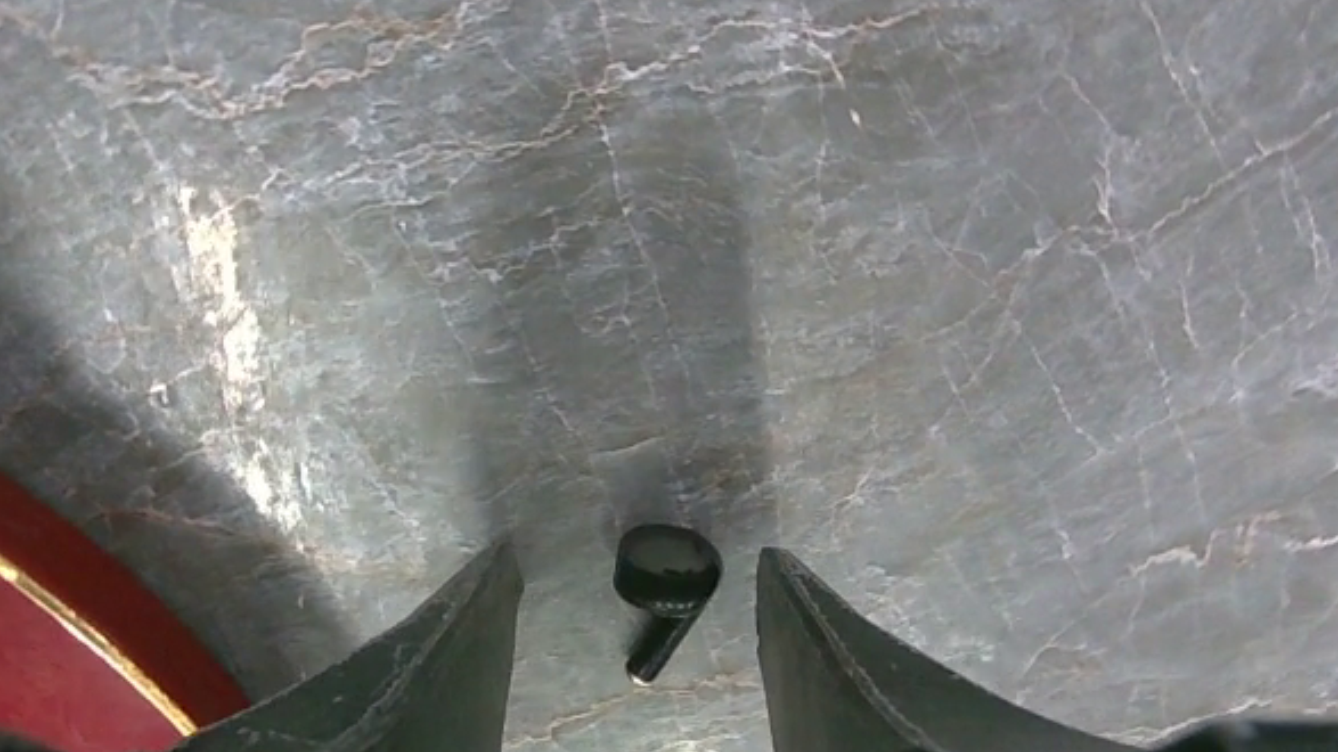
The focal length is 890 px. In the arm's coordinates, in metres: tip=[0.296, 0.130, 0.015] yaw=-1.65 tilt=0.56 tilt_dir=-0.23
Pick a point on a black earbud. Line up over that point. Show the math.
Black earbud: pixel (666, 582)
Going straight down, the gripper lands at: (635, 566)
Offset right in the picture ~ 0.005 m
Offset up in the picture ~ -0.003 m
Picture right, in the arm's axes = (cos(yaw), sin(yaw)) = (cos(-1.65), sin(-1.65)) = (-0.079, -0.997)
Picture up, in the arm's axes = (-sin(yaw), cos(yaw)) = (0.997, -0.079)
Move = offset right * picture right + offset up * picture up = 0.005 * (-0.079, -0.997) + (-0.003) * (0.997, -0.079) = (-0.003, -0.005) m
Target = tip + move = (0.296, 0.130) + (-0.003, -0.005) = (0.293, 0.125) m
Distance to move = sqrt((-0.003)**2 + (-0.005)**2) = 0.006 m
Lined up before moving (within 0.02 m)? 0.006 < 0.02, so yes
